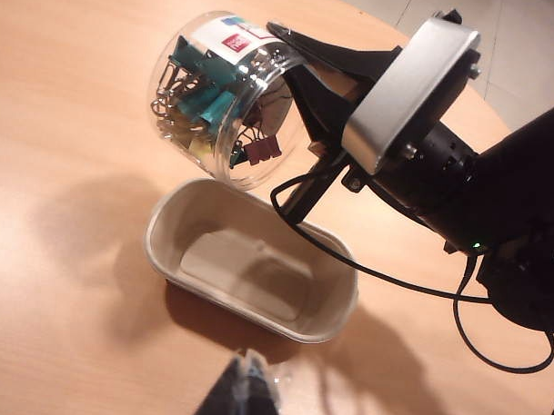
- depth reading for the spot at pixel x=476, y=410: 38.7 centimetres
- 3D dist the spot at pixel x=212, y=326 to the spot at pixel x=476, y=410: 25.9 centimetres
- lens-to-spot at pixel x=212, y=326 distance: 36.3 centimetres
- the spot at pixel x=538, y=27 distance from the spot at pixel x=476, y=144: 296.2 centimetres
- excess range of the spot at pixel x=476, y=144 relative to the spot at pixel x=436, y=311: 19.2 centimetres
